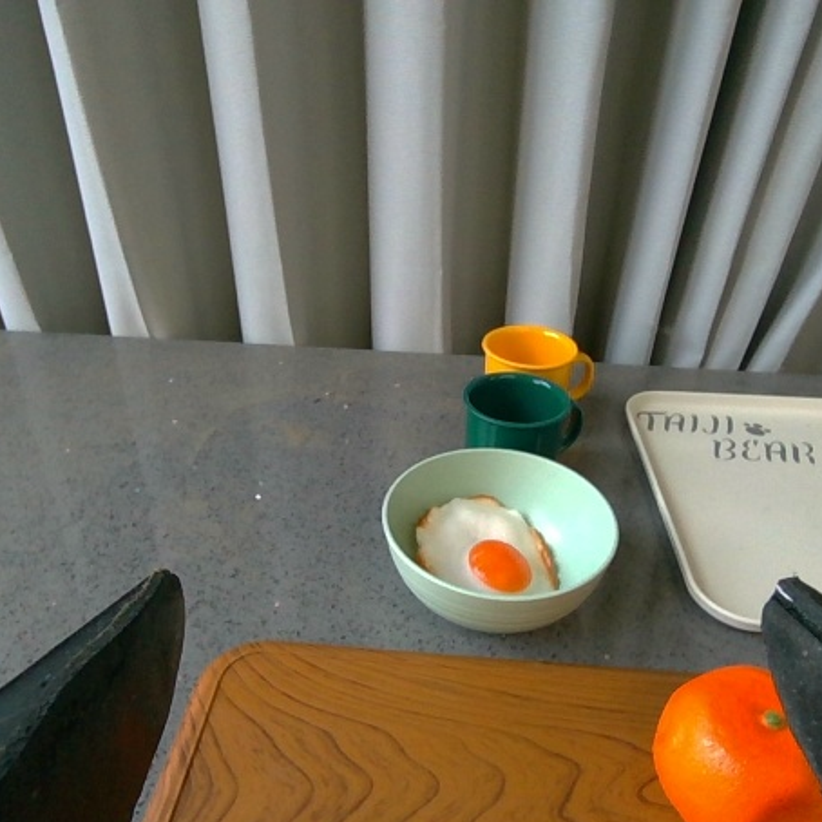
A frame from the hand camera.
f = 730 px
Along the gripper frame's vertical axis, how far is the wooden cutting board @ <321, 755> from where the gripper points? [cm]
down 21.7 cm
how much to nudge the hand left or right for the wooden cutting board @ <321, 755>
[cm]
left 4.6 cm
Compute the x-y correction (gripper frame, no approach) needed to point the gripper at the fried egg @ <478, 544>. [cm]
right 3.7 cm and down 19.5 cm
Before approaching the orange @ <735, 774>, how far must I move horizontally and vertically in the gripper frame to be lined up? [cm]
right 11.8 cm and down 17.5 cm
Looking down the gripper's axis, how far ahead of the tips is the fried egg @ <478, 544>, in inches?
around 10.4 in
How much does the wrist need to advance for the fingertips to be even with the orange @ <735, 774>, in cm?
around 9.5 cm
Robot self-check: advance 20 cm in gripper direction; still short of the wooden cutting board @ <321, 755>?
no
